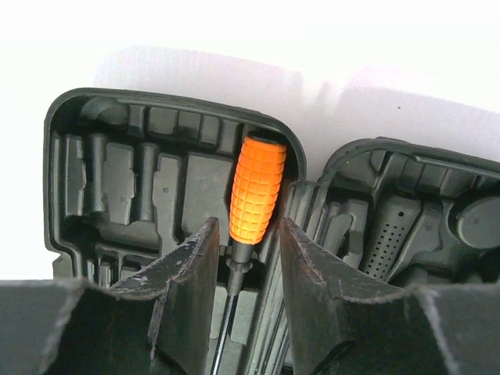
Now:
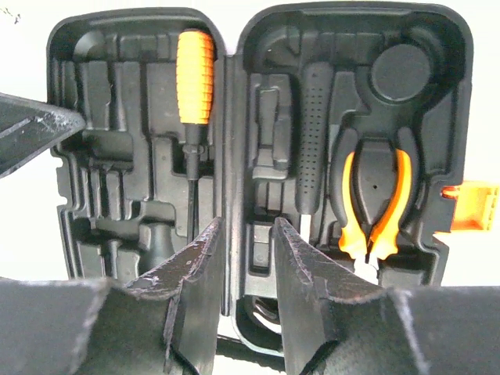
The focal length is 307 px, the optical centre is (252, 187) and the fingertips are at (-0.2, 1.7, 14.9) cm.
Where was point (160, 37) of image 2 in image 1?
[207, 117]
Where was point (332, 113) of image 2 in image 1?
[406, 248]
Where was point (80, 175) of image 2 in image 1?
[85, 266]
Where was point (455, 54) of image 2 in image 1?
out of view
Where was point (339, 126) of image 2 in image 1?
[409, 261]
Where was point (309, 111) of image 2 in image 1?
[383, 246]
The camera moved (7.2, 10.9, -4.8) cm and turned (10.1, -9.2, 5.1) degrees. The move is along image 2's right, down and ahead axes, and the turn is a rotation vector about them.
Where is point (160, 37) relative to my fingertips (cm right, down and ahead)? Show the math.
In image 1: (207, 117)
Lens distortion: small
With the camera's turn undone = (207, 117) rotated by (-10.1, 9.2, -5.1) degrees = (254, 175)
Parallax in y = 175 − 37 = 138 px
Pixels from centre = 175 − 187 = -12 px
Depth = (focal length × move down − pixels from centre × move ahead) / parallax = (307 × 10.9 − (-12) × (-4.8)) / 138 = (3346.3 − 57.6) / 138 = 3288.7 / 138 = 23.8 cm
Right of the camera ≈ -7.3 cm
Down from the camera ≈ -11.8 cm
Offset = (right, down, depth) − fingertips = (-7.3, -11.8, 23.8) − (-0.2, 1.7, 14.9) = (-7.1, -13.5, 8.9) cm
Between the fingers? no
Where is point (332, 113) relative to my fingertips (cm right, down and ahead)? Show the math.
In image 1: (406, 248)
Lens distortion: small
With the camera's turn undone = (406, 248) rotated by (-10.1, 9.2, -5.1) degrees = (493, 298)
Parallax in y = 298 − 113 = 185 px
Pixels from centre = 298 − 187 = 111 px
Depth = (focal length × move down − pixels from centre × move ahead) / parallax = (307 × 10.9 − 111 × (-4.8)) / 185 = (3346.3 − (-532.8)) / 185 = 3879.1 / 185 = 21.0 cm
Right of the camera = (x − centre x) × depth / focal length = (332 − 252) × 21.0 / 307 = 5.5 cm
Down from the camera = (y − centre y) × depth / focal length = (113 − 187) × 21.0 / 307 = -5.1 cm
Offset = (right, down, depth) − fingertips = (5.5, -5.1, 21.0) − (-0.2, 1.7, 14.9) = (5.7, -6.8, 6.1) cm
Between the fingers? no
